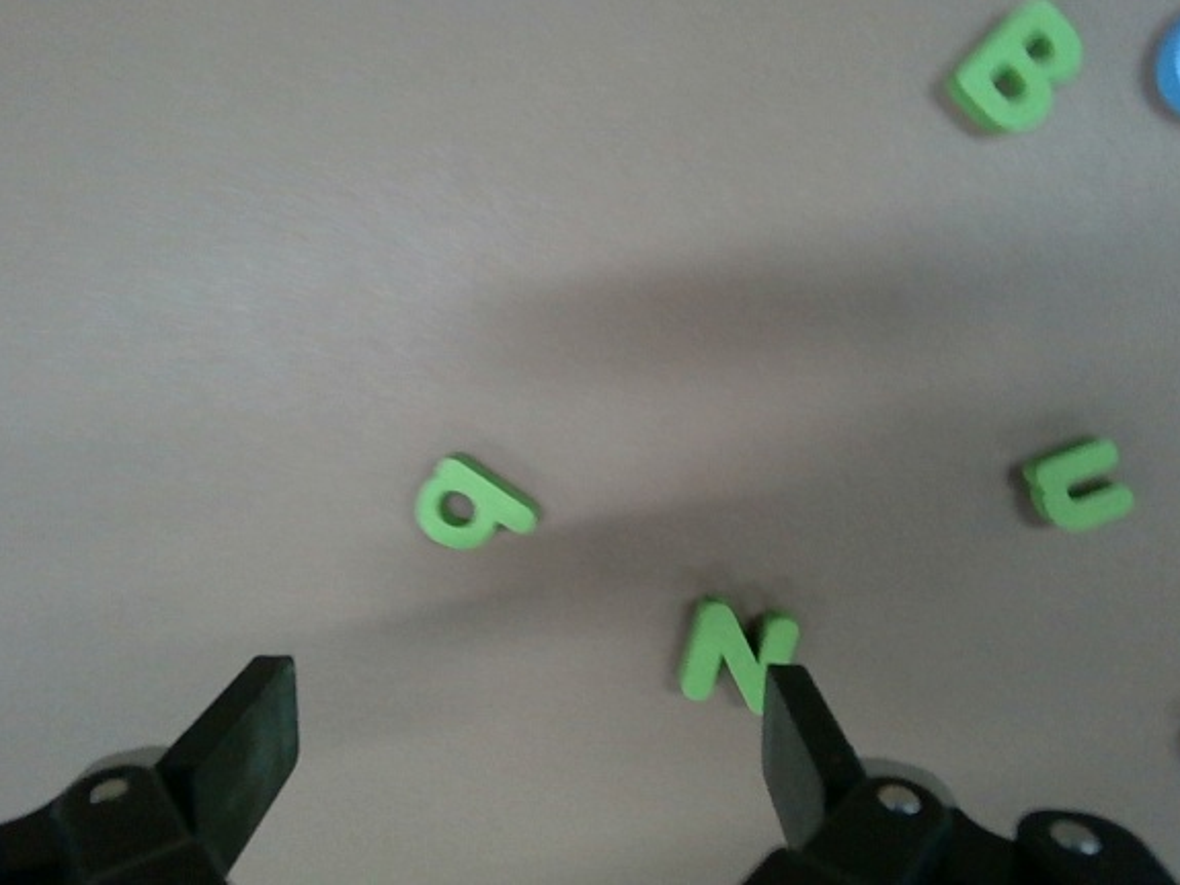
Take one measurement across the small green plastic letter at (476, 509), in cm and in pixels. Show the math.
Actual size ≈ 2.6 cm
Opposite edges: (450, 547), (500, 477)
Size in the image = √((500 − 450)² + (547 − 477)²) = 86 px
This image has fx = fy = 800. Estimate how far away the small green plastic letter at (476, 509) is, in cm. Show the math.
Depth = focal length × actual size ÷ size in the image = 800 × 2.6 ÷ 86 = 24.2 cm
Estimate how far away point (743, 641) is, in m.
0.24
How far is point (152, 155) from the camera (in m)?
0.23
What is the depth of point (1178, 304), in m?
0.23
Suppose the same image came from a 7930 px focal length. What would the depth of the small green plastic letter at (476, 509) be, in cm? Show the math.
Depth = focal length × actual size ÷ size in the image = 7930 × 2.6 ÷ 86 = 239.7 cm
